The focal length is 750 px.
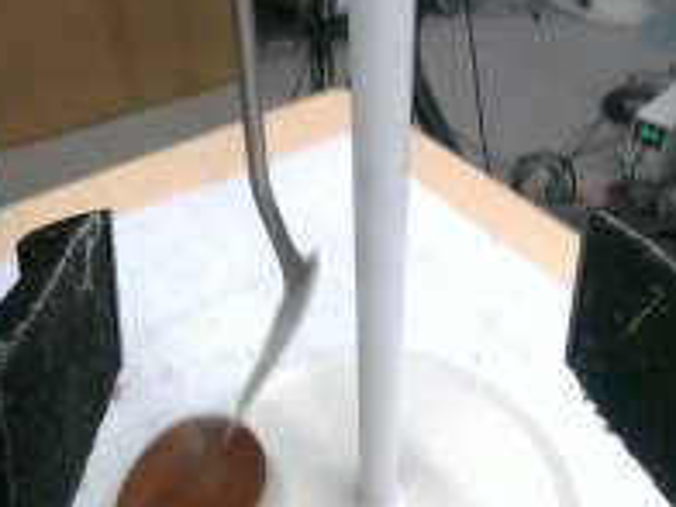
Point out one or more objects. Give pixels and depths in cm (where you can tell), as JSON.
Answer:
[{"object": "hanging spoon", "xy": [298, 287]}, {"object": "pole", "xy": [384, 167], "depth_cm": 24.2}]

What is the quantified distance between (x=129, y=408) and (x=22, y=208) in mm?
274

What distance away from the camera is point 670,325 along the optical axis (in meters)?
0.085

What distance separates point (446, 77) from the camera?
2.183 metres

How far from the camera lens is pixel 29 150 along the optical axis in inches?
73.60

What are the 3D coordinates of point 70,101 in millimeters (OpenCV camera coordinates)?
(-702, -398, 1900)

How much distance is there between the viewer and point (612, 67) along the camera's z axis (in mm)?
2191

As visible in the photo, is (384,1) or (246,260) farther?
(246,260)

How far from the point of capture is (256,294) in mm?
533

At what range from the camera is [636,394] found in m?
0.092

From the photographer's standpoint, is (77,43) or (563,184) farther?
(77,43)

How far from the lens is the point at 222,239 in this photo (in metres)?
0.582

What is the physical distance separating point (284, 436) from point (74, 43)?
65.27 inches

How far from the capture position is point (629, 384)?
0.305 feet

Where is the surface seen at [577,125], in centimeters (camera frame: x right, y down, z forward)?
(60.1, -32.5, 195.1)

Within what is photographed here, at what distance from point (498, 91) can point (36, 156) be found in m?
1.247

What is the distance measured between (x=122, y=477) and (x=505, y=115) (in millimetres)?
1748

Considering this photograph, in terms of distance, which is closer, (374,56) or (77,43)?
(374,56)
